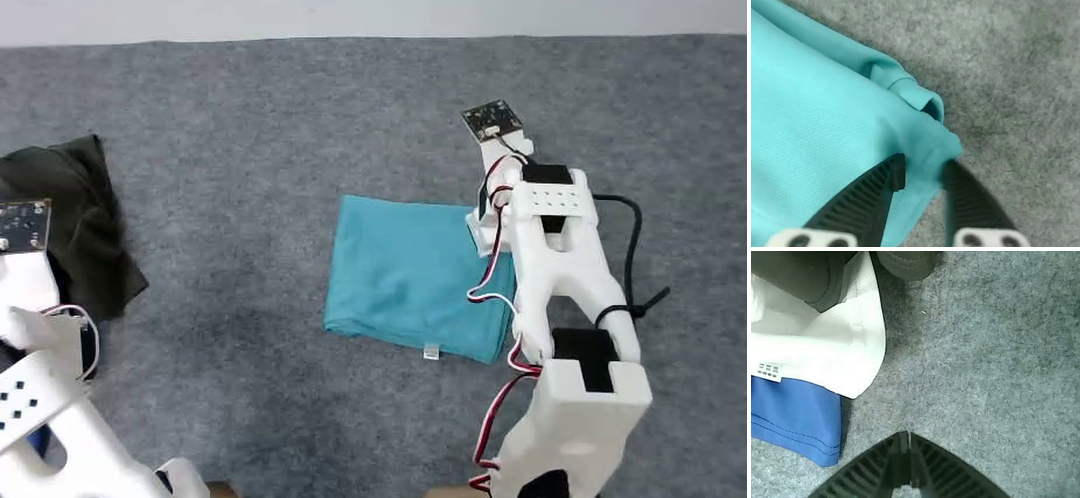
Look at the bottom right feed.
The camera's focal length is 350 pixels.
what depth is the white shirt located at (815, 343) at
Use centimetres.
17.9 centimetres
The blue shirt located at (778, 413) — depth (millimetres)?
252 millimetres
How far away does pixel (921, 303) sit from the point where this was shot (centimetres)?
23.2 centimetres
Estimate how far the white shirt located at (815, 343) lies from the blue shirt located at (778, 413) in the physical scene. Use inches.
3.8 inches
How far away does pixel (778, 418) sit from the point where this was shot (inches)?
10.0 inches
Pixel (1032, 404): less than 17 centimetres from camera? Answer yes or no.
no
